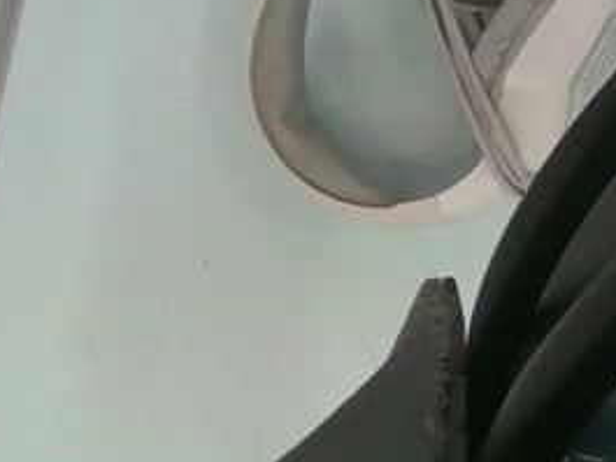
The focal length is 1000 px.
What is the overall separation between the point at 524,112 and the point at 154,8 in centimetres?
26.8

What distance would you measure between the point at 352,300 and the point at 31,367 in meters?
0.178

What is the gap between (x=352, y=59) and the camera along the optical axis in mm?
569

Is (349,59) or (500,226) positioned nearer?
(500,226)

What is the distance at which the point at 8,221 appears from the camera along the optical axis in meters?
0.609

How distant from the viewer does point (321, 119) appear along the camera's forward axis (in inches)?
22.18

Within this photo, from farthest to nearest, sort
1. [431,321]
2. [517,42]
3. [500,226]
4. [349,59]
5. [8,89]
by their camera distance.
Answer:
[8,89]
[349,59]
[500,226]
[517,42]
[431,321]

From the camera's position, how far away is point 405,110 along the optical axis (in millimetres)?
548

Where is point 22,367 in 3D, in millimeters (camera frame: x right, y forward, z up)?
(-148, 579, -73)

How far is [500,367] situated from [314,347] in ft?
1.399

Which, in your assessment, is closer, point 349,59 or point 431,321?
point 431,321

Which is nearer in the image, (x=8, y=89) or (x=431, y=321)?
(x=431, y=321)

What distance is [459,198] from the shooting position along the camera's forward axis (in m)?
0.470

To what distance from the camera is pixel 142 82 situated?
23.91 inches

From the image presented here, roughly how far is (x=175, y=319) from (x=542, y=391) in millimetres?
483

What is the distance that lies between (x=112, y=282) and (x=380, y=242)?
0.490 ft

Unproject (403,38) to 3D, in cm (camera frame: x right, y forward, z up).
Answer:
(5.5, 56.2, 10.9)

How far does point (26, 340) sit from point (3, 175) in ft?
0.330

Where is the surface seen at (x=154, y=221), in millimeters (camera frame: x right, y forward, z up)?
(-80, 579, 6)

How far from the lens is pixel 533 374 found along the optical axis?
8.5 cm

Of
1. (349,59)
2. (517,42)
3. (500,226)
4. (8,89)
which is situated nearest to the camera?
(517,42)

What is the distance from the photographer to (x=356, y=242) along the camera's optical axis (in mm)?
536

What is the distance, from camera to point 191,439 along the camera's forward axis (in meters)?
0.536
